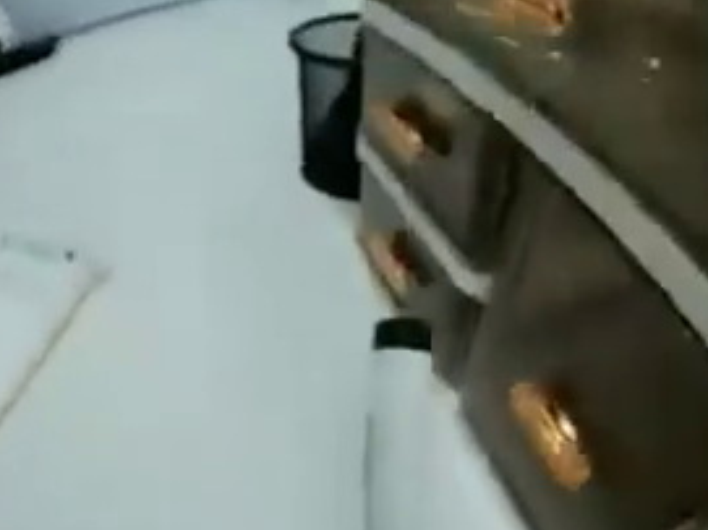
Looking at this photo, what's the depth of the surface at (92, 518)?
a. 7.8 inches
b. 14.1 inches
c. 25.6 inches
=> a
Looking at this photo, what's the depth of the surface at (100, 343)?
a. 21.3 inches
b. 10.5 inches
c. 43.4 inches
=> b
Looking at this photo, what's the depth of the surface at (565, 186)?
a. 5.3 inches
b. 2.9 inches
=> a
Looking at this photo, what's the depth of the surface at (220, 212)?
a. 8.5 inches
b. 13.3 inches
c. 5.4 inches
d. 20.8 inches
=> b
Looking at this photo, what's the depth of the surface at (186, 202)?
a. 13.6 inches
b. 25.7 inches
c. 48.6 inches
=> a
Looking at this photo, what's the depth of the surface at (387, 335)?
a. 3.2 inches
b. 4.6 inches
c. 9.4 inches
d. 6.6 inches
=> b
